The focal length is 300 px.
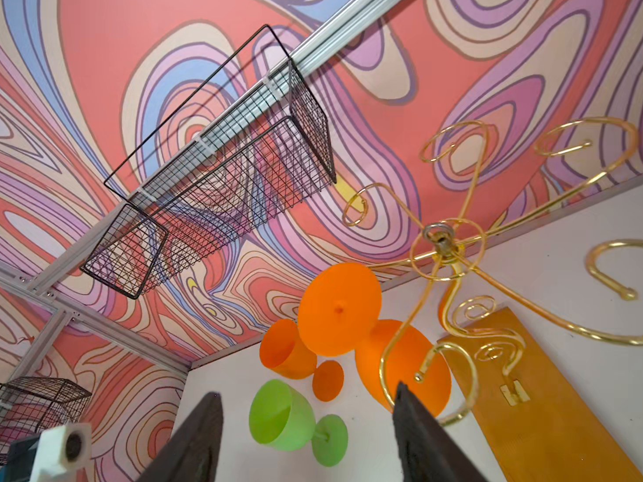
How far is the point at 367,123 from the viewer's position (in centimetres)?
47.3

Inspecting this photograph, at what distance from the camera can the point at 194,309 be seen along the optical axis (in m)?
0.769

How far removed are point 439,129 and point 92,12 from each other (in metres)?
0.519

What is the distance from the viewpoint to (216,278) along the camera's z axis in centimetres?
70.0

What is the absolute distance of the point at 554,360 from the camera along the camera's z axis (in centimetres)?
43.0

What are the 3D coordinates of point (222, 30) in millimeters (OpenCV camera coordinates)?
(-136, -268, 390)

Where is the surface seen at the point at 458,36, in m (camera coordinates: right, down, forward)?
(0.179, -0.254, 0.401)

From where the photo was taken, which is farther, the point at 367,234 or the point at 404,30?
the point at 367,234

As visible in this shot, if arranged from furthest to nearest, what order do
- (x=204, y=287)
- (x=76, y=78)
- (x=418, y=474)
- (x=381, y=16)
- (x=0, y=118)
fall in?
(x=204, y=287) > (x=0, y=118) > (x=76, y=78) > (x=381, y=16) > (x=418, y=474)

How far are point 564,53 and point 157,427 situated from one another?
3.760 ft

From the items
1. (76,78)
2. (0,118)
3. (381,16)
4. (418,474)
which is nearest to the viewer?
(418,474)

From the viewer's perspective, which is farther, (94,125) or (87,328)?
(87,328)

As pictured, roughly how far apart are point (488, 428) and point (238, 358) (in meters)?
0.607

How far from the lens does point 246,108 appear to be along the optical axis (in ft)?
1.330

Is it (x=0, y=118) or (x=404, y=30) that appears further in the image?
(x=0, y=118)

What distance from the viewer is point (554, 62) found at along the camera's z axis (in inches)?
16.65

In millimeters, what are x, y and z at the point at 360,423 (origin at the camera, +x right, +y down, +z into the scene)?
(66, 299, 521)

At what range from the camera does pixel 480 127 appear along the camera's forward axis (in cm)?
47.9

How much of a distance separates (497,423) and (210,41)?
620mm

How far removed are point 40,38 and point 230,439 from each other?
76.3 centimetres

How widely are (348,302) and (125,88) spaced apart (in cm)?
46.1

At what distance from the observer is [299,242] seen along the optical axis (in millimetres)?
632

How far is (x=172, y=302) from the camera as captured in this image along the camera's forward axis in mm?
751
